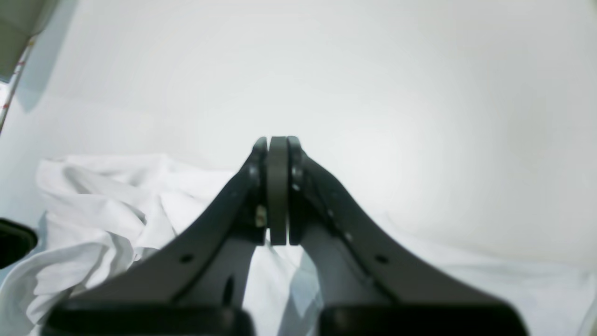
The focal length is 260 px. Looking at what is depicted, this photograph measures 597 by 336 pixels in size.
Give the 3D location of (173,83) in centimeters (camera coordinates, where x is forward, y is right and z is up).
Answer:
(28.6, -14.0, 9.5)

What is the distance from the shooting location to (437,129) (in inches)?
7.34

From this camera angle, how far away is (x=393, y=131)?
196mm

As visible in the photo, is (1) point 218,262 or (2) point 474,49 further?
(2) point 474,49

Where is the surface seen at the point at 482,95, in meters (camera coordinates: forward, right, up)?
(0.183, 0.132, 0.052)

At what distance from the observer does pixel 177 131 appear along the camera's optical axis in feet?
0.875

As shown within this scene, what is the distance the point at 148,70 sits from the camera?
0.999ft

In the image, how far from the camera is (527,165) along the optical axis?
0.537 feet

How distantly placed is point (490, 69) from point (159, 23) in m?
0.360

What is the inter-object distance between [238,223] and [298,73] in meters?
0.193

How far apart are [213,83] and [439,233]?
0.803 ft

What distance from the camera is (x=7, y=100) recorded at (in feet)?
1.293

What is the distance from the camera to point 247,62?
0.259 meters

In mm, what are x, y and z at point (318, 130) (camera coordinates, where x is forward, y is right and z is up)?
(216, 17, 32)

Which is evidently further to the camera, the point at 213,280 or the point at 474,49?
the point at 474,49

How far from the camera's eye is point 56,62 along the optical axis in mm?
374

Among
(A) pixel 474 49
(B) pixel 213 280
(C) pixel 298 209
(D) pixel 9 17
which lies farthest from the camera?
(D) pixel 9 17

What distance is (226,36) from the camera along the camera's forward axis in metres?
0.278

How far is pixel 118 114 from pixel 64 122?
0.099m

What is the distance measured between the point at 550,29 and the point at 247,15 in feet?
0.864

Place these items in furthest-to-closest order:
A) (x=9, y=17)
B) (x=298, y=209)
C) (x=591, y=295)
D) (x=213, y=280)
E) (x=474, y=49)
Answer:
1. (x=9, y=17)
2. (x=474, y=49)
3. (x=591, y=295)
4. (x=298, y=209)
5. (x=213, y=280)

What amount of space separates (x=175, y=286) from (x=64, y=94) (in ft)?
1.441

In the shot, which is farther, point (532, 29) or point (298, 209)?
point (532, 29)
